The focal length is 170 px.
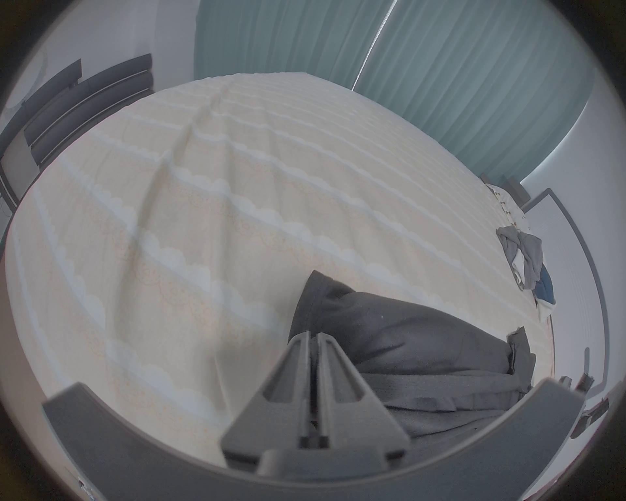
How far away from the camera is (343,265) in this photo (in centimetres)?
14.6

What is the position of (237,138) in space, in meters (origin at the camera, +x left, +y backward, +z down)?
(0.100, -0.190, -0.150)

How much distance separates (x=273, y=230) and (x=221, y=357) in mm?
103

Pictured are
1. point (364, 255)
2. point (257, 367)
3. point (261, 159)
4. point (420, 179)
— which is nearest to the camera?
point (257, 367)

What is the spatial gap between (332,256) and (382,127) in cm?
51.4

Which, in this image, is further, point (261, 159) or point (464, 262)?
point (464, 262)

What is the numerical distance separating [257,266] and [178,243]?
0.066 metres

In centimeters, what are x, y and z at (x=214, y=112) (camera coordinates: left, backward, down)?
(17.2, -21.9, -24.4)

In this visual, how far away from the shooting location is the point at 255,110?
25.4cm

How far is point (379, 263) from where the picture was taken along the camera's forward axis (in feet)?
0.523

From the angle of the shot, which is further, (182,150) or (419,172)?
(419,172)

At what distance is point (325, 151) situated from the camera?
9.12 inches

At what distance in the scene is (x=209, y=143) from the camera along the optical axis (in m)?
0.173

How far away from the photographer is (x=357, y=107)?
481mm

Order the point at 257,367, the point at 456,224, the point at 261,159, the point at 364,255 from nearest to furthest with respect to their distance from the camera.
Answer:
the point at 257,367
the point at 364,255
the point at 261,159
the point at 456,224

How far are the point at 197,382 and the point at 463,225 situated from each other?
466 mm

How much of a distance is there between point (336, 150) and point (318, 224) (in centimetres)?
16.3

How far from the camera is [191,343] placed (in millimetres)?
84

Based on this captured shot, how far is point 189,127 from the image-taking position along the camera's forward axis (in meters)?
0.178

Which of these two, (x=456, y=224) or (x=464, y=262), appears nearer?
(x=464, y=262)

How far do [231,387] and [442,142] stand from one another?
174.5cm

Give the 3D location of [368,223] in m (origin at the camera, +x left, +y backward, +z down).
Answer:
(-0.064, -0.182, -0.030)

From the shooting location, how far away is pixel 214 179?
147 millimetres
